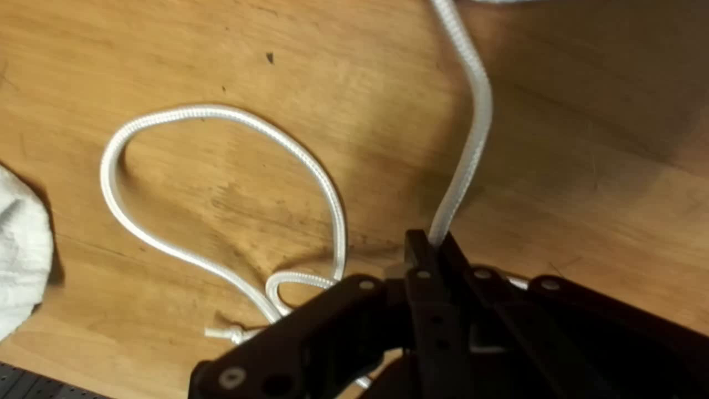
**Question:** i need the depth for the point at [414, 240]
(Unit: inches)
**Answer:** 6 inches

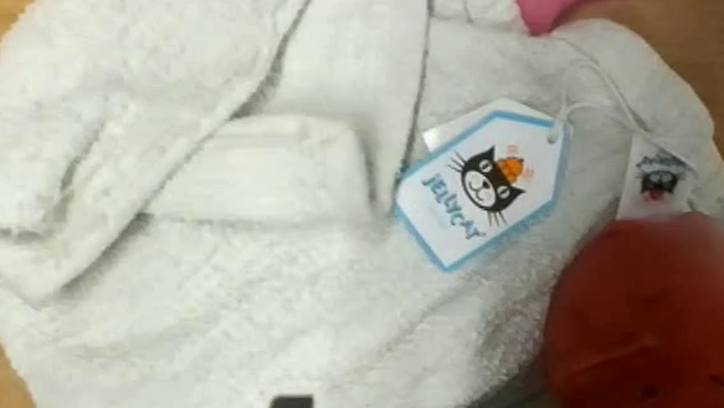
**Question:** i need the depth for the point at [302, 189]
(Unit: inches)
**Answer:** 10 inches

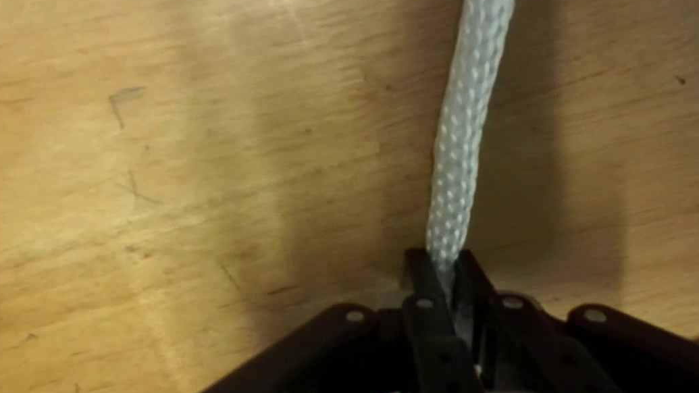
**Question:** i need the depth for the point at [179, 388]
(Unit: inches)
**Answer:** 7 inches

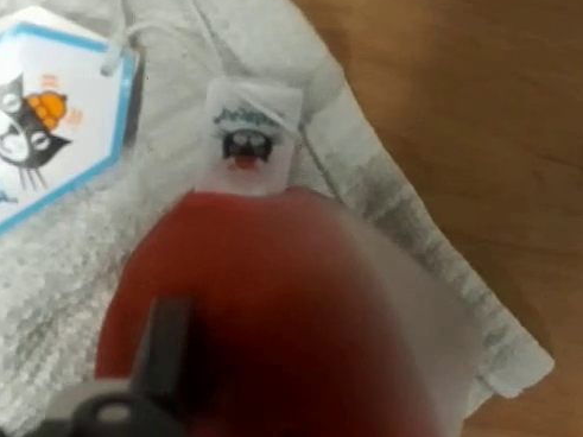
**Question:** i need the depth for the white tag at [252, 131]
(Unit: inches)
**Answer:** 7 inches

